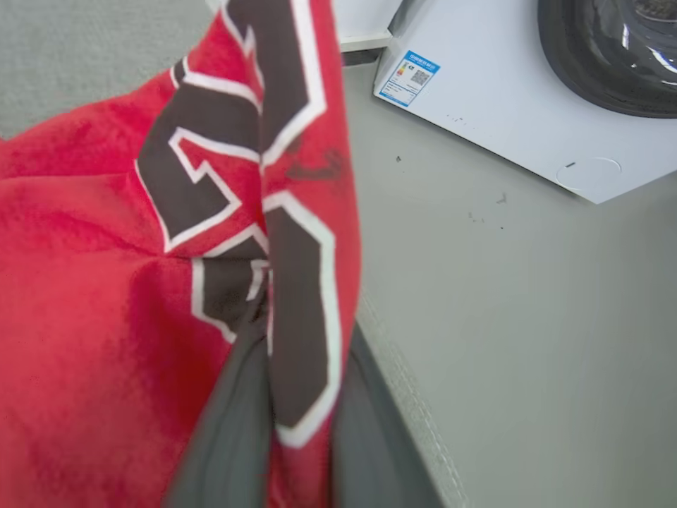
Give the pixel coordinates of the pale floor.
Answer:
[550, 339]

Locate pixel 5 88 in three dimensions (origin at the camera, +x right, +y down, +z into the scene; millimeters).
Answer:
(-141, -71, 124)

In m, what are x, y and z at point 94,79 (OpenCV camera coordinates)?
(-0.115, -0.083, 0.145)

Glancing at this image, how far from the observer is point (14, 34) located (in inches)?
5.36

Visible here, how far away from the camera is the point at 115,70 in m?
0.153

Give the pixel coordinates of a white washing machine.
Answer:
(479, 106)

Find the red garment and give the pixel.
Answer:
(7, 281)

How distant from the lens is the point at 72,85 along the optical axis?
0.139 meters

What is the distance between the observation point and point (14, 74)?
0.128m

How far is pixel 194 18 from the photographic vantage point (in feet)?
0.653

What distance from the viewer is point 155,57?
6.63 inches

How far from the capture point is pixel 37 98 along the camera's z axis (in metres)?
0.129

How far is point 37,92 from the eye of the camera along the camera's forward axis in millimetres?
130
